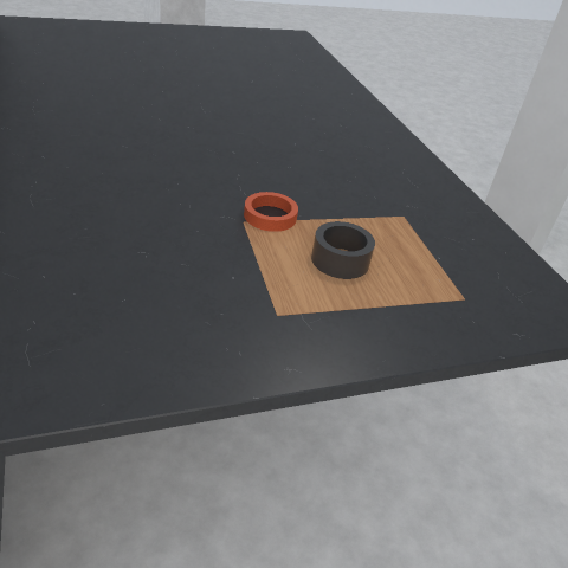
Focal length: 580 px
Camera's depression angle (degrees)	38
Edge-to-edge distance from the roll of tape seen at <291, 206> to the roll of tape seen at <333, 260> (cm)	7.2
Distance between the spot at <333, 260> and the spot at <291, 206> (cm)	18.4
